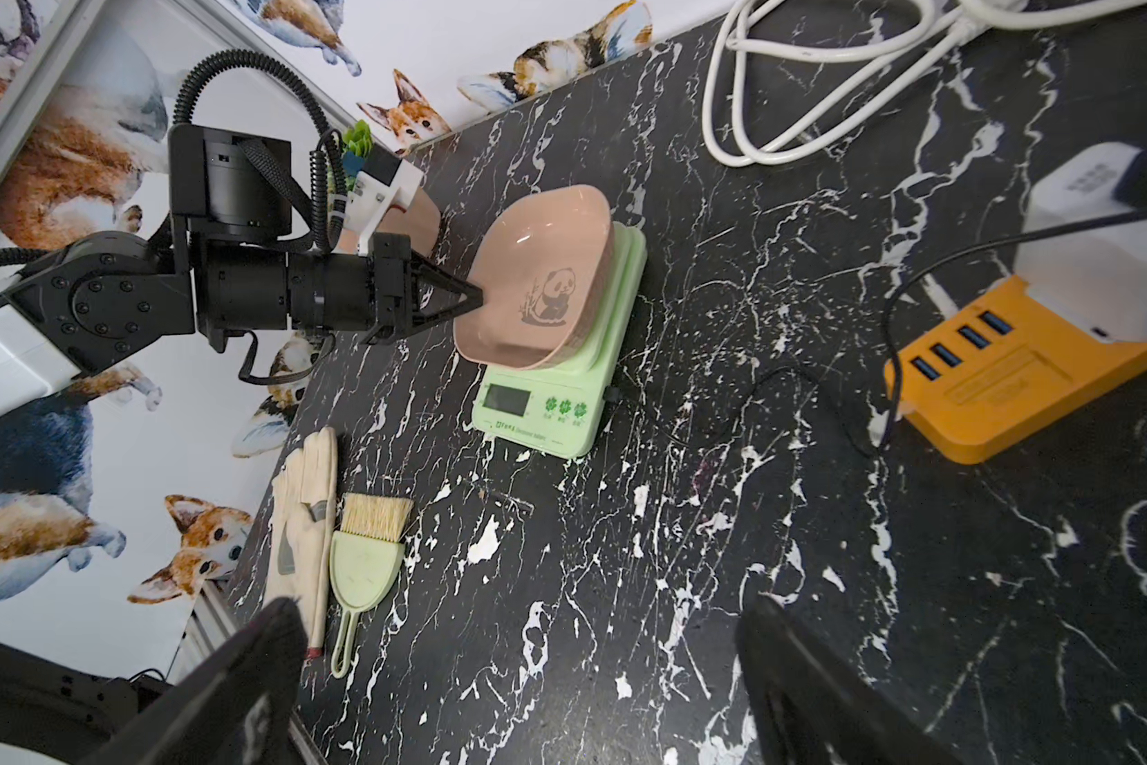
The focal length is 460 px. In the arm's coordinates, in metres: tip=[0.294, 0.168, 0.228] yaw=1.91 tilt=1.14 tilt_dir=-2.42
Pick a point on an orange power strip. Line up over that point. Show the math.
Orange power strip: pixel (1005, 369)
Going straight down, the gripper lands at: (793, 642)
Error right in the image ≈ 0.117 m
Error up in the image ≈ 0.095 m
Image right, in the arm's axes = (cos(yaw), sin(yaw)) = (cos(1.91), sin(1.91)) = (-0.333, 0.943)
Image up, in the arm's axes = (-sin(yaw), cos(yaw)) = (-0.943, -0.333)
Move = error right × image right + error up × image up = 0.117 × (-0.333, 0.943) + 0.095 × (-0.943, -0.333) = (-0.129, 0.079) m
Goal = tip + move = (0.294, 0.168) + (-0.129, 0.079) = (0.165, 0.247) m
Distance to move = √((-0.129)² + 0.079²) = 0.151 m
Lined up before the move (within 0.02 m)? 0.151 ≥ 0.02, so no
